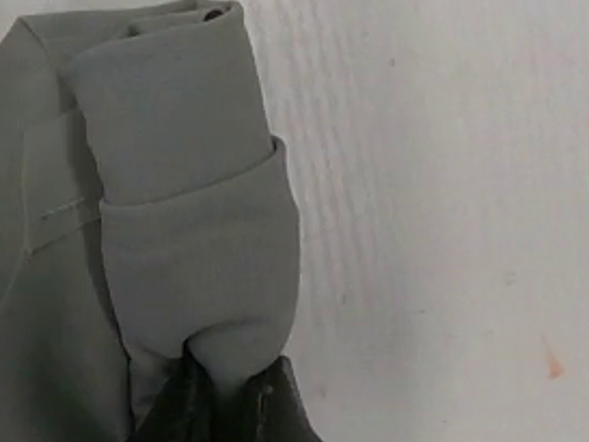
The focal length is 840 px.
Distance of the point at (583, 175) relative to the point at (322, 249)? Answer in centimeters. 5.6
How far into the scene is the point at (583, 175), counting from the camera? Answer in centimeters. 16.8
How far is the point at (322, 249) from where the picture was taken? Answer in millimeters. 155
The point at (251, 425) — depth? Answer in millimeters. 108
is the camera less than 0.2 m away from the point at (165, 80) yes
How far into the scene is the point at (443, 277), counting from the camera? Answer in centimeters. 16.3
